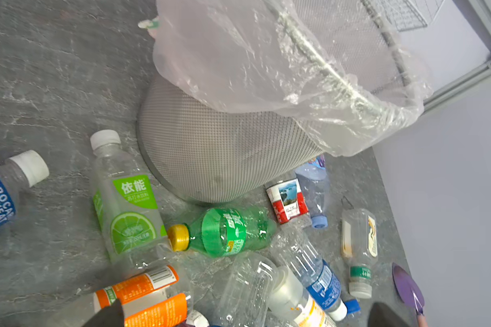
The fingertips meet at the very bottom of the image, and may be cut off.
What is the separation between the fingertips and the green bottle at [230, 230]? (in m) Leave out the unit. 0.264
